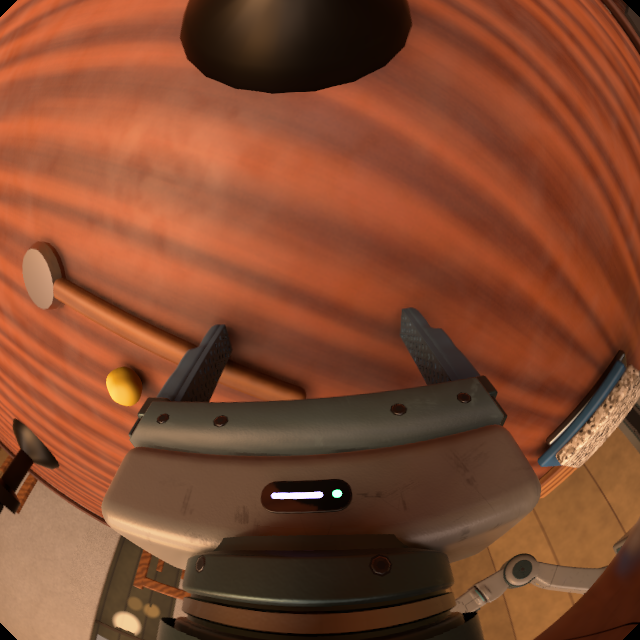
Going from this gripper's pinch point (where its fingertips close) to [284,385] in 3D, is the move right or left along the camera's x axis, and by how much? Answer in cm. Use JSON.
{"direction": "left", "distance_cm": 2.0}

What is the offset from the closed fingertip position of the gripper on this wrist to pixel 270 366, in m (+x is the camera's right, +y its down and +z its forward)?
(-0.030, 0.025, 0.011)

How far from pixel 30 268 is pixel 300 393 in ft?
0.802

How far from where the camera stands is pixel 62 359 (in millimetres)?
173

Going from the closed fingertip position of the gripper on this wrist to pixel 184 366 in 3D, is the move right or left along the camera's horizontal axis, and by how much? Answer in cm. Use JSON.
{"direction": "left", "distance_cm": 6.3}

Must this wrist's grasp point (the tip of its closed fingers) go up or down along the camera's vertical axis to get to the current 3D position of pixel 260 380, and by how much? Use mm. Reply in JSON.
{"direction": "down", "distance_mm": 33}

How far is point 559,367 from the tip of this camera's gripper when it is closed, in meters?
0.254

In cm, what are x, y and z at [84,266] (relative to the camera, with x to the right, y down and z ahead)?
(-17.2, -3.9, 13.7)

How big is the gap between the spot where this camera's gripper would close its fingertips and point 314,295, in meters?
0.023

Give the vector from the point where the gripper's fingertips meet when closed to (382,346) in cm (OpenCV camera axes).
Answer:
(4.5, 1.1, 0.6)

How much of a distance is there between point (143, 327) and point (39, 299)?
0.389 ft

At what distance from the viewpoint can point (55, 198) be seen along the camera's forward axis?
11.1 centimetres

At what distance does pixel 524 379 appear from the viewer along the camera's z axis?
0.633ft

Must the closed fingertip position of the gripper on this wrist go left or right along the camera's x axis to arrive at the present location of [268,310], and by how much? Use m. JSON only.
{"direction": "left", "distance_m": 0.027}

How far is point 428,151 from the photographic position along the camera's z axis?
0.385ft

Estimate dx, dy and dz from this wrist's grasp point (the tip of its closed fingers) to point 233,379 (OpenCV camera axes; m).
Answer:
(-0.052, 0.032, -0.002)

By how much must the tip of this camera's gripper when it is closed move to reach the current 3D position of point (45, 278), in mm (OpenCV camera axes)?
(-207, -38, -40)

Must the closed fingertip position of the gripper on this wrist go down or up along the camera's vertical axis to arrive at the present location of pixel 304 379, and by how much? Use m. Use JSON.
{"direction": "down", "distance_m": 0.035}

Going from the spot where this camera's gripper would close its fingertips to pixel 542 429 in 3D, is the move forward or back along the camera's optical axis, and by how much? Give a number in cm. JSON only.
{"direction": "forward", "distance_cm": 7.3}
